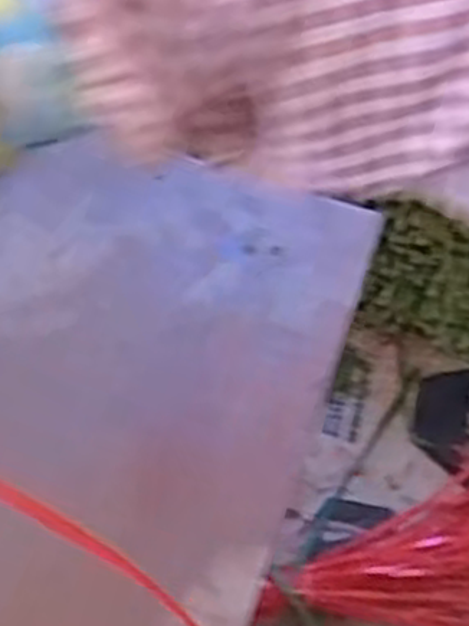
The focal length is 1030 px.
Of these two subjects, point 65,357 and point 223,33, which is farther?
point 65,357

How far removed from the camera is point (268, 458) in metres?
0.439

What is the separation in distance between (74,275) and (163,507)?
123 mm

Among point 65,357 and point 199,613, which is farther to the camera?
point 65,357

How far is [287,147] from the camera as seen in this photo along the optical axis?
11.49 inches

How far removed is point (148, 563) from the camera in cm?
41.4

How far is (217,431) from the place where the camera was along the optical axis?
44.8 cm

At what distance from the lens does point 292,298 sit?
49.1 centimetres

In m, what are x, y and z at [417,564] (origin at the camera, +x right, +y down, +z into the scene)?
(0.138, 0.189, 0.806)

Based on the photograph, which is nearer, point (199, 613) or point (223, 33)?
point (223, 33)

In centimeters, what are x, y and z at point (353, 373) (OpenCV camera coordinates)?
(10.5, 5.3, 92.9)

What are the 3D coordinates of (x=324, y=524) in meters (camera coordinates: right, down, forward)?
(0.071, 0.168, 0.845)

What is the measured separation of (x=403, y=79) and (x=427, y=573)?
59.1cm

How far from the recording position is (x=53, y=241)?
49.5 centimetres

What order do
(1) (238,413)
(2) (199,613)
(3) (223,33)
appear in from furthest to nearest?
(1) (238,413) > (2) (199,613) > (3) (223,33)

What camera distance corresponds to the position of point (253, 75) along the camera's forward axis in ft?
0.910

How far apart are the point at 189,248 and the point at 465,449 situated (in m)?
0.459

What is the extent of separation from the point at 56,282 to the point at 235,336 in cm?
8.8

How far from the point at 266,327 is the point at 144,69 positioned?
232mm

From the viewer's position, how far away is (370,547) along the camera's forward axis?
81.9cm

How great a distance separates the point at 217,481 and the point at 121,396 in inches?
2.26

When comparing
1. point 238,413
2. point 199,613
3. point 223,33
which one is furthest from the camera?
point 238,413

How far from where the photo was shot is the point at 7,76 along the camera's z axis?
270 millimetres
